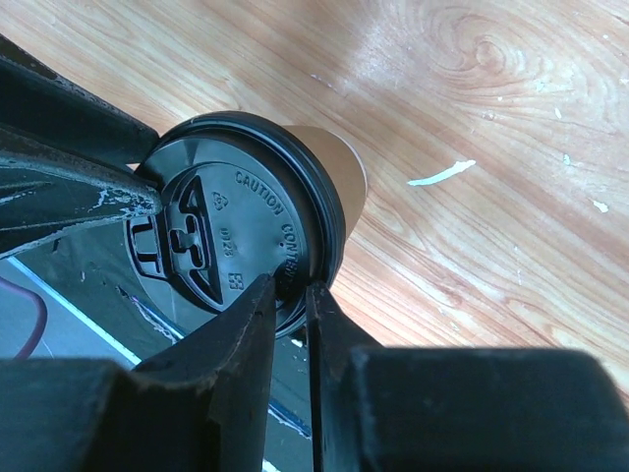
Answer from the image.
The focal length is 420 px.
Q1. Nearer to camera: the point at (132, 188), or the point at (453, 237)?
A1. the point at (132, 188)

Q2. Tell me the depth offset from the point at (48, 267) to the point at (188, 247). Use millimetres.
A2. -195 mm

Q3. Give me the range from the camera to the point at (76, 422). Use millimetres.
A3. 32 mm

